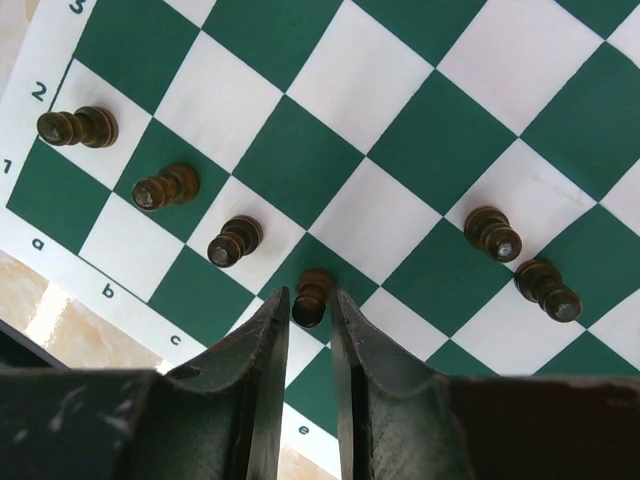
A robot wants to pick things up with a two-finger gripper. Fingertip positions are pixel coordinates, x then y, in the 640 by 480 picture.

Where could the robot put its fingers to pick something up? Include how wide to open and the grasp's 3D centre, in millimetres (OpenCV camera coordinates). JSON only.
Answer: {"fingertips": [[447, 261], [530, 192]], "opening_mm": 37, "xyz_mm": [60, -5, 139]}

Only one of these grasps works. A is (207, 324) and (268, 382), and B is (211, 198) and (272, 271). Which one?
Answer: B

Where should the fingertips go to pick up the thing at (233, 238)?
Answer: [[208, 200], [274, 270]]

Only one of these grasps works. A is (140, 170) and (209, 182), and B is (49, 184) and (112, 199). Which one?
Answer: A

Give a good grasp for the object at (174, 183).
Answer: [[154, 138], [194, 230]]

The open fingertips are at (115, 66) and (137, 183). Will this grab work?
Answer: No

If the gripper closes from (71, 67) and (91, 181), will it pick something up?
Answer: Yes

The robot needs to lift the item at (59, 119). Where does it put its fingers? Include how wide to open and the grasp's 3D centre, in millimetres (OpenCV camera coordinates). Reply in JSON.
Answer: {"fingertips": [[83, 76], [103, 173]], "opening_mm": 36, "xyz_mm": [-86, -44, 148]}

